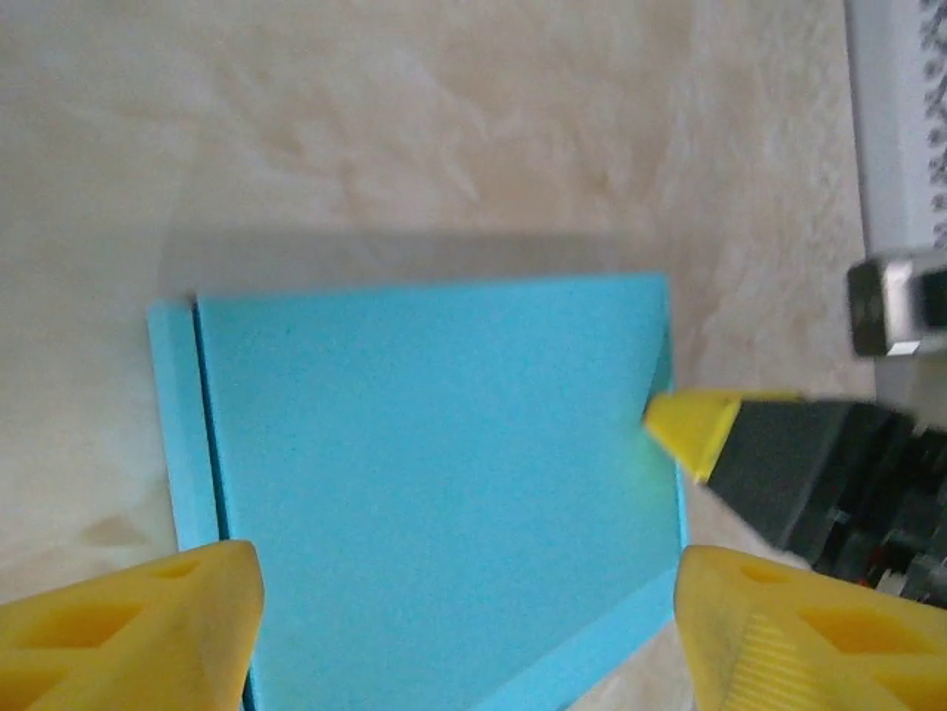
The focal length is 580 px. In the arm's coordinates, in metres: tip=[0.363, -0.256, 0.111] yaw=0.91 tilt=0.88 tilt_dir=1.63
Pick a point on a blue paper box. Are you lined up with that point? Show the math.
Blue paper box: pixel (446, 474)
Going straight down, the gripper lands at: (280, 511)
Offset right in the picture: about 0.053 m
Offset up in the picture: about 0.006 m
Picture right, in the arm's axes = (cos(yaw), sin(yaw)) = (cos(0.91), sin(0.91)) = (0.614, 0.790)
Picture up, in the arm's axes = (-sin(yaw), cos(yaw)) = (-0.790, 0.614)
Move = offset right * picture right + offset up * picture up = 0.053 * (0.614, 0.790) + 0.006 * (-0.790, 0.614) = (0.028, 0.046) m
Target = tip + move = (0.363, -0.256) + (0.028, 0.046) = (0.391, -0.210) m
Distance to move = sqrt(0.028^2 + 0.046^2) = 0.054 m
Lined up (within 0.02 m)? 0.054 >= 0.02, so no
